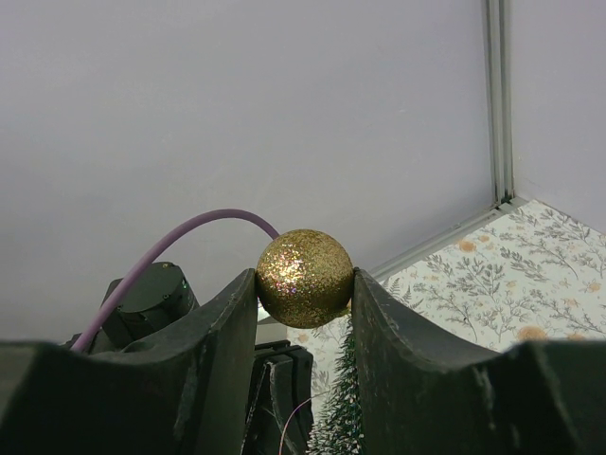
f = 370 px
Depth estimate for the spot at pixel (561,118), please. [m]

0.61m.

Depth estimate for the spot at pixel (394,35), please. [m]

0.59m.

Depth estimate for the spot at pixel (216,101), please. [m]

0.56m.

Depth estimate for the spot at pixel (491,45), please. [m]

0.64m.

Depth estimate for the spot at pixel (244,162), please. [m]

0.62m.

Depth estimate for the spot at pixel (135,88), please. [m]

0.52m.

